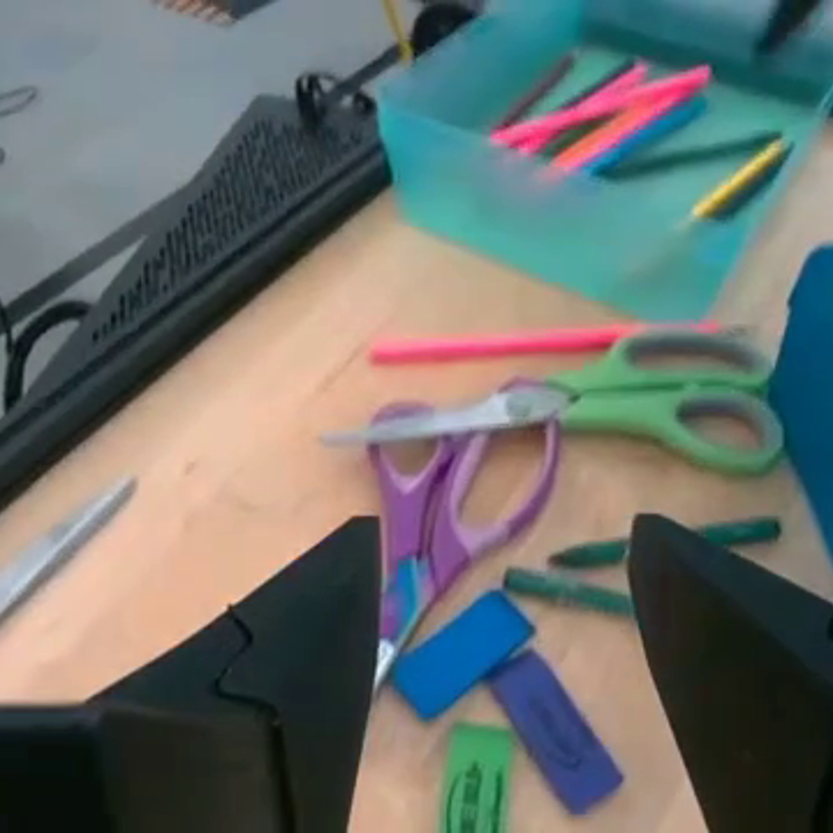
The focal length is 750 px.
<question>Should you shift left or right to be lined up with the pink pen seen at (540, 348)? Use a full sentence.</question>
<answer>The lateral correction needed for the pink pen seen at (540, 348) is to the right.</answer>
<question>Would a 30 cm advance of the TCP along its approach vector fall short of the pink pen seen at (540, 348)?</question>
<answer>no</answer>
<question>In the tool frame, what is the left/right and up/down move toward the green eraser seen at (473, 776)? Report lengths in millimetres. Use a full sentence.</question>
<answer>In the gripper's frame, pointing the fingers straight at the green eraser seen at (473, 776) calls for a shift of 1 mm left and 119 mm down.</answer>
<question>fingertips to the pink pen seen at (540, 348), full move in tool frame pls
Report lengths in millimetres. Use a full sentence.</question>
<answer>The hand-frame displacement from the fingertips to the pink pen seen at (540, 348) is 33 mm right, 28 mm down and 232 mm forward.</answer>
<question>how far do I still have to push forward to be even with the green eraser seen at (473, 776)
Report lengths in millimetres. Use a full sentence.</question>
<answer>Along where the gripper points, the separation between its tips and the green eraser seen at (473, 776) is 76 mm.</answer>
